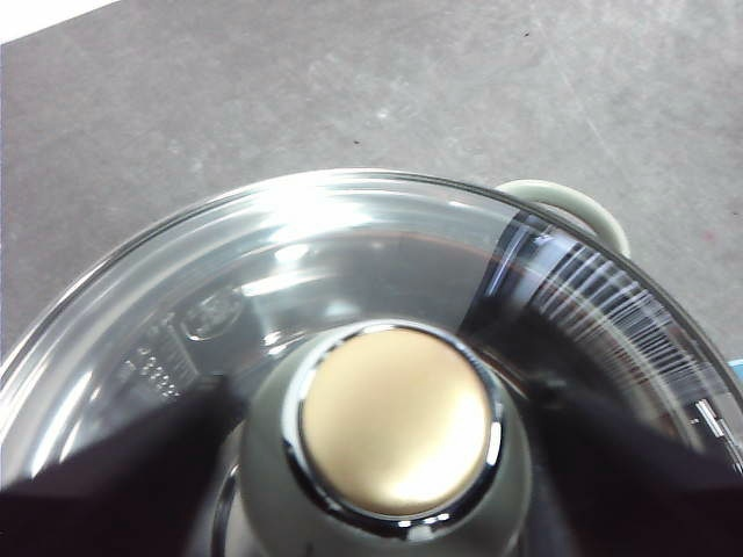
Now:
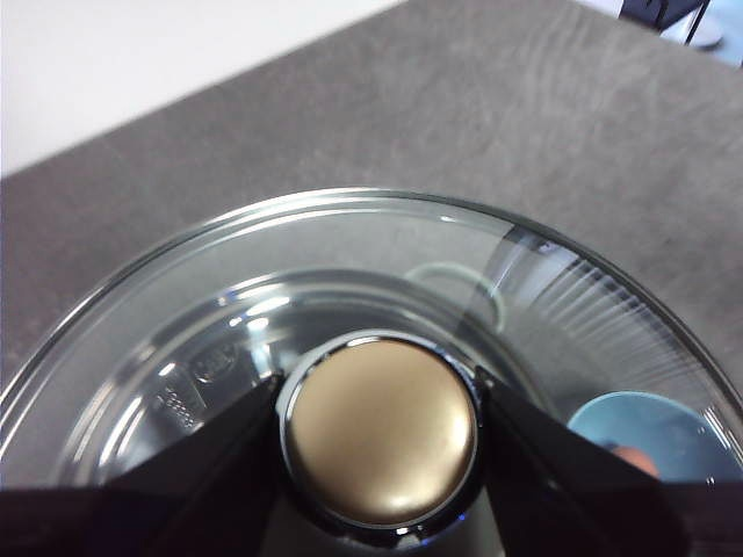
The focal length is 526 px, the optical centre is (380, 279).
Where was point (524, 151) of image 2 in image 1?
[584, 65]
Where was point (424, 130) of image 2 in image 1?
[462, 35]
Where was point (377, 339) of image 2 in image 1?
moved
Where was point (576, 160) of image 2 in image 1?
[647, 79]
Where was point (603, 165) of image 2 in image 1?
[679, 86]
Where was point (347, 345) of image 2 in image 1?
moved
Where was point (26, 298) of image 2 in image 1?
out of view
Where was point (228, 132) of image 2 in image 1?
[218, 27]
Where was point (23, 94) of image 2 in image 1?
out of view
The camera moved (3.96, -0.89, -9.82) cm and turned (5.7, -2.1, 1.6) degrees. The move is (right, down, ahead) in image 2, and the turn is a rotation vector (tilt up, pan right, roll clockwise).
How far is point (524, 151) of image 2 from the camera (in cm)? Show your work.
Match in image 1: (584, 65)
Lens distortion: small
Corrected for the turn = (584, 65) rotated by (-5.7, 2.1, -1.6) degrees = (594, 116)
Shift in x = 594 - 524 = 70 px
Pixels from centre = 594 - 380 = 214 px
Depth = (focal length · move right - pixels from centre · move ahead) / shift = (526 · 3.96 - 214 · (-9.82)) / 70 = (2082.96 - (-2101.48)) / 70 = 4184.44 / 70 = 59.8 cm
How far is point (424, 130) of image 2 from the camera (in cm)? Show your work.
Match in image 1: (462, 35)
Lens distortion: small
Corrected for the turn = (462, 35) rotated by (-5.7, 2.1, -1.6) degrees = (472, 92)
Shift in x = 472 - 424 = 48 px
Pixels from centre = 472 - 380 = 92 px
Depth = (focal length · move right - pixels from centre · move ahead) / shift = (526 · 3.96 - 92 · (-9.82)) / 48 = (2082.96 - (-903.44)) / 48 = 2986.4 / 48 = 62.2 cm
